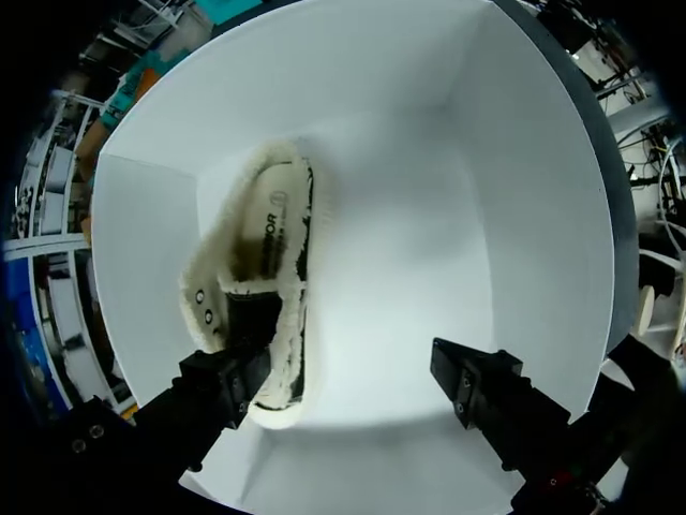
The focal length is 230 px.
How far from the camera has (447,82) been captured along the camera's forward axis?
135mm

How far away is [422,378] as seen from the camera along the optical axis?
202 mm

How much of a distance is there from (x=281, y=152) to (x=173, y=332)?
18.4 centimetres

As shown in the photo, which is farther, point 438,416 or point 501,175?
point 438,416

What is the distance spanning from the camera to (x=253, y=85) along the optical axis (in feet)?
0.363

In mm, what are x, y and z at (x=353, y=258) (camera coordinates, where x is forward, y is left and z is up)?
(198, -3, 5)

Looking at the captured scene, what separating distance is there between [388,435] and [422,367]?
0.345ft

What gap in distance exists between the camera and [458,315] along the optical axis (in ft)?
0.635

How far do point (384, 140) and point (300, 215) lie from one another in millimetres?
110

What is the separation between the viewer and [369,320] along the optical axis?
0.662ft

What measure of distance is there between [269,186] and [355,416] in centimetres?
25.1

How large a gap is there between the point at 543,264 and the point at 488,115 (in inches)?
4.54

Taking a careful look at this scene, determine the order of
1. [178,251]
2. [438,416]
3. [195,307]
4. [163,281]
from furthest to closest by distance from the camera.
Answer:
[438,416], [178,251], [163,281], [195,307]

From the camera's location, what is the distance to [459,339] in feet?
0.641

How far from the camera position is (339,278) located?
200mm

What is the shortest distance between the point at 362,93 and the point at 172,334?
266 mm

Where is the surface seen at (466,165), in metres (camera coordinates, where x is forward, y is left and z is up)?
(0.179, -0.110, 0.093)

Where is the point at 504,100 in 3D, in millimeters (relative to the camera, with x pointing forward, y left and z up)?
(93, -102, 108)

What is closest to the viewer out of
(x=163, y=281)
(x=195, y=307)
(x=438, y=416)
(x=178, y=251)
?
(x=195, y=307)

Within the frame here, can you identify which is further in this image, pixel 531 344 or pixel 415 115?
pixel 415 115

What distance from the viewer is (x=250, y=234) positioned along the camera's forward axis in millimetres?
173

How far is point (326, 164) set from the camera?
0.191 metres

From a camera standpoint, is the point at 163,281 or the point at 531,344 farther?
the point at 163,281
